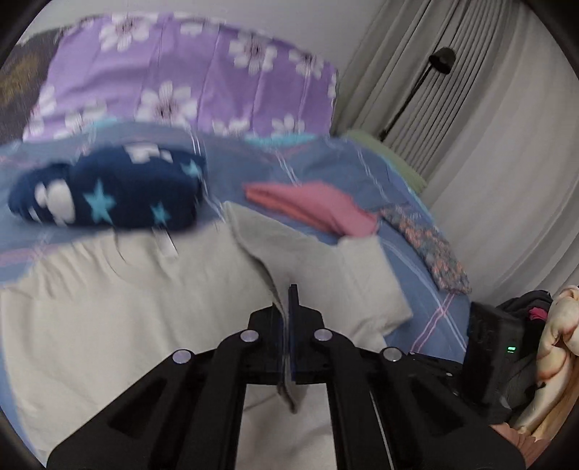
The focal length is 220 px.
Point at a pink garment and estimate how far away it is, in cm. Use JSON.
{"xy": [316, 203], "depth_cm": 39.5}
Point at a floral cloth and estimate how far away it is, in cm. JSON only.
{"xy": [431, 245], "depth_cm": 47.9}
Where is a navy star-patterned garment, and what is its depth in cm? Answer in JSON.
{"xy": [139, 185], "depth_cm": 22.8}
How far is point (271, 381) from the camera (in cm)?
6.7
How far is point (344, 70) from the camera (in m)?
1.24
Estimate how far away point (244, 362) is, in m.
0.07
